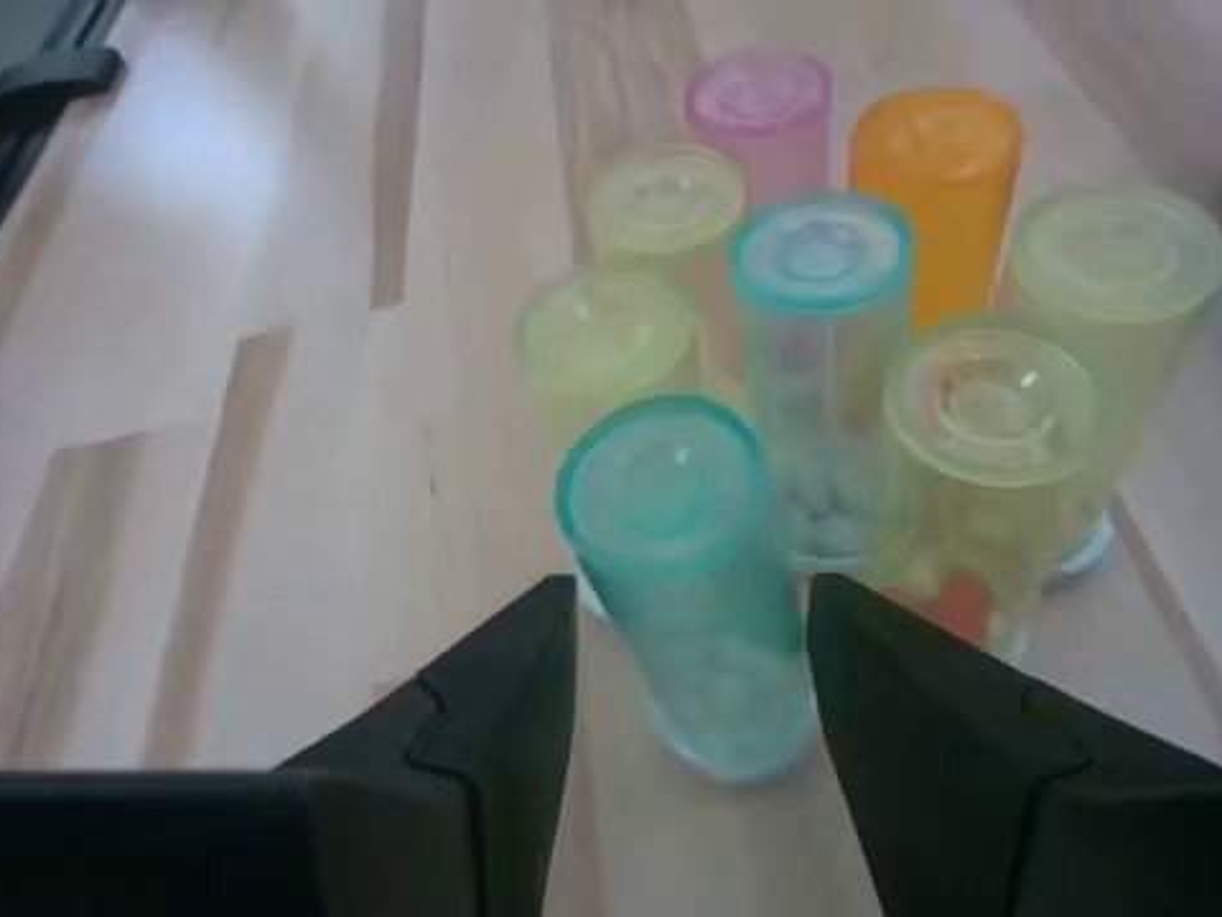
For the teal cap seen at (821, 245), the width is 21 millimeters.
The teal cap seen at (821, 245) appears at a camera distance of 101 millimeters.
